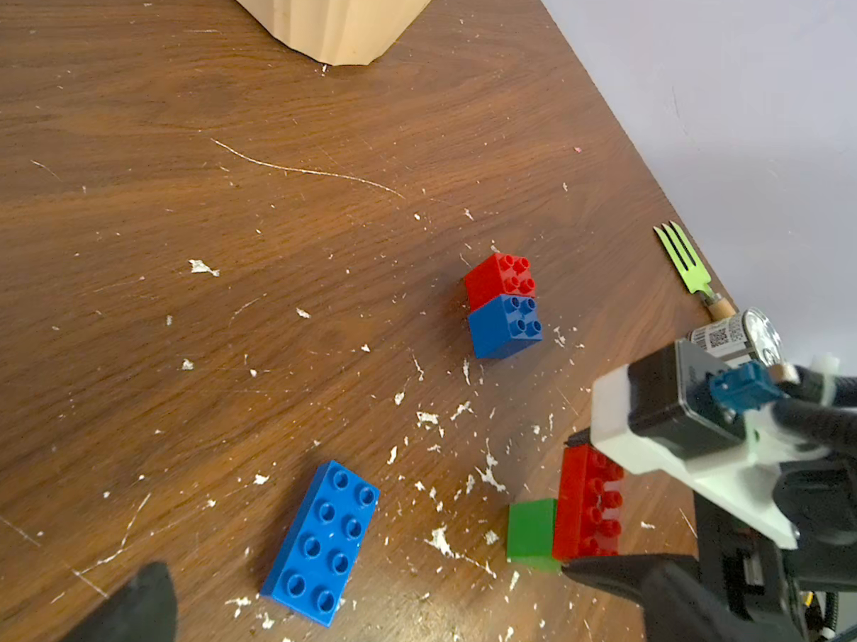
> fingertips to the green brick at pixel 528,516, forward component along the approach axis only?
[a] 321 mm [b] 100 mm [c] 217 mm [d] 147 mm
[d] 147 mm
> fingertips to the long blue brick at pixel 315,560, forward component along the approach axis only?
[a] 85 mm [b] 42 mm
[a] 85 mm
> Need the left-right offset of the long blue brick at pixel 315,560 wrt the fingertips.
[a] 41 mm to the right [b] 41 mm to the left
[b] 41 mm to the left
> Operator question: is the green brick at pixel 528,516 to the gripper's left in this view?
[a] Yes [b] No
[b] No
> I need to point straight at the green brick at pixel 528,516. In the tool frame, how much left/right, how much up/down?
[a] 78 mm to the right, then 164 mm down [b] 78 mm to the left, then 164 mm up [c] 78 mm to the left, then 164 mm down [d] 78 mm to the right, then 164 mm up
[a] 78 mm to the right, then 164 mm down
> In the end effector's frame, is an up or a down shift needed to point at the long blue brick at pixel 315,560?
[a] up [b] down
[b] down
